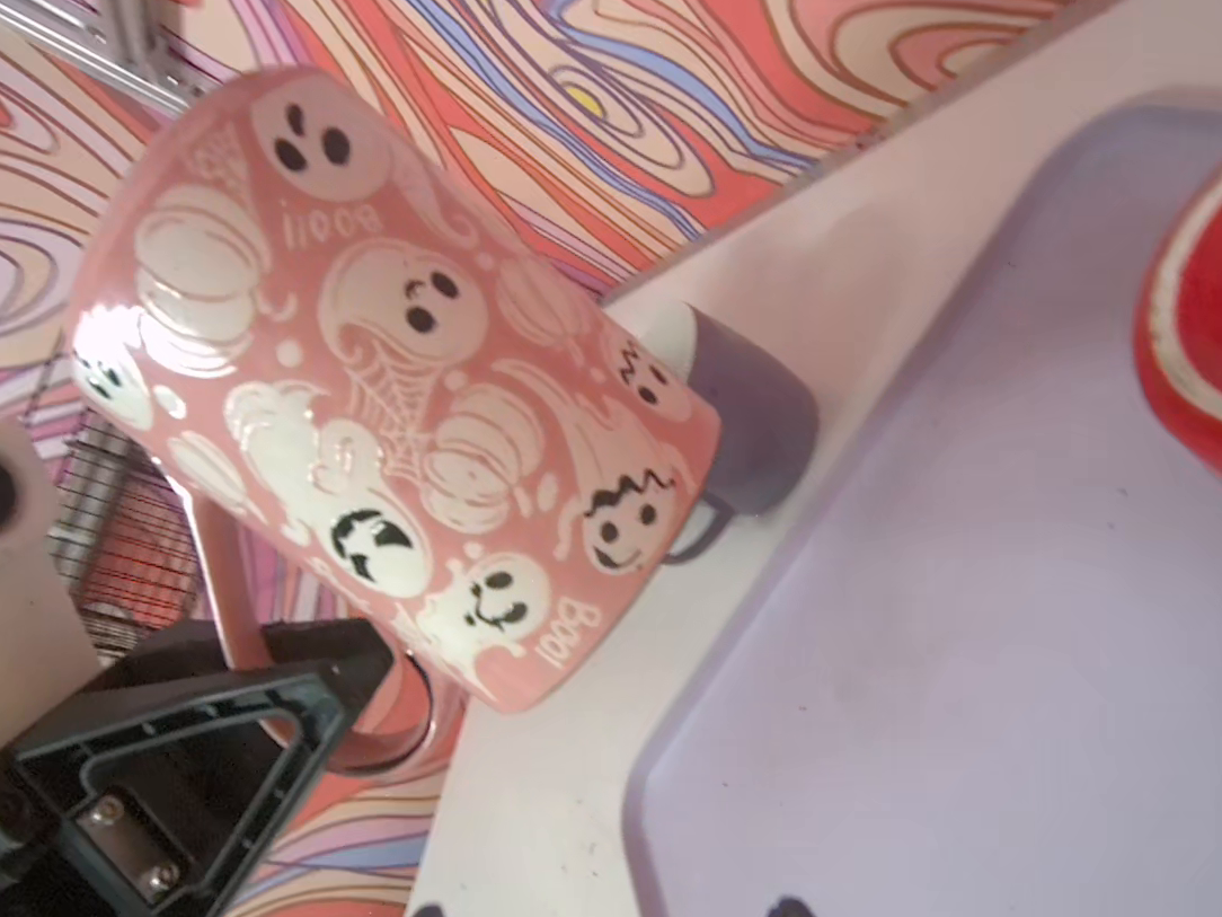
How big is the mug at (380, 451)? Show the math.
Real span ≈ 12.1 cm
Endpoints: (108, 207), (595, 645)
Span in the image = √((595 − 108)² + (645 − 207)²) = 655 px
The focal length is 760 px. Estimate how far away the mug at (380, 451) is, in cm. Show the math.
Distance = focal length × real span ÷ span in the image = 760 × 12.1 ÷ 655 = 14.0 cm
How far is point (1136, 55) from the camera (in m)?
0.297
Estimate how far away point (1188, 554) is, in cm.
21.9
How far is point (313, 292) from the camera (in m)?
0.145
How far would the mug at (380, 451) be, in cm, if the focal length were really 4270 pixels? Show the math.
Distance = focal length × real span ÷ span in the image = 4270 × 12.1 ÷ 655 = 78.9 cm
